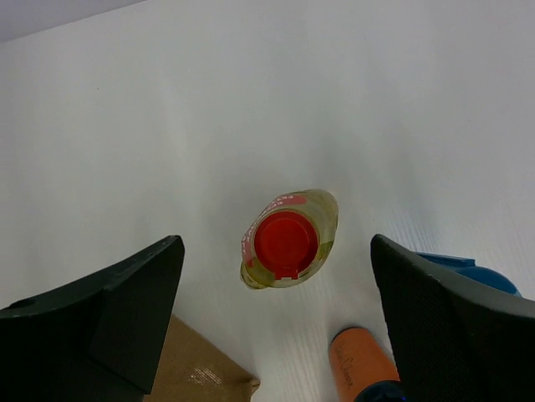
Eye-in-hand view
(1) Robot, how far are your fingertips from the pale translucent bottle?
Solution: 13mm.
